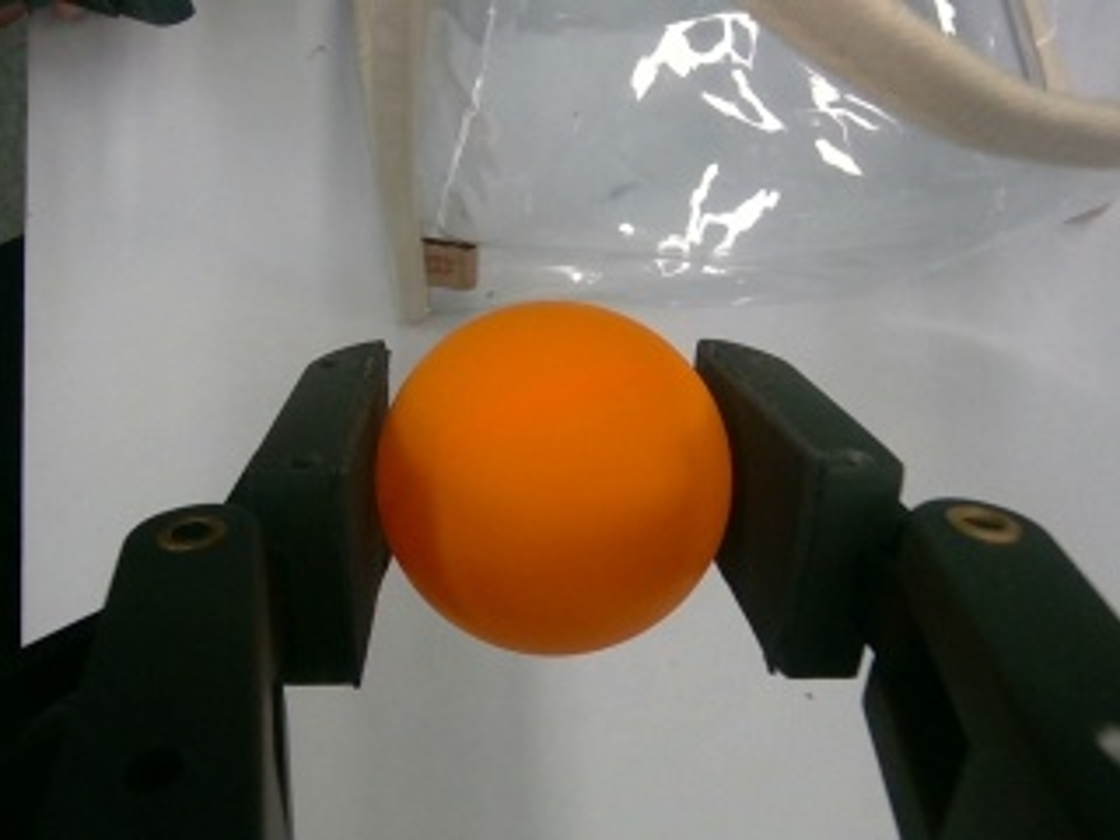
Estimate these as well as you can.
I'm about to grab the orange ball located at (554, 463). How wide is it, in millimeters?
about 43 mm
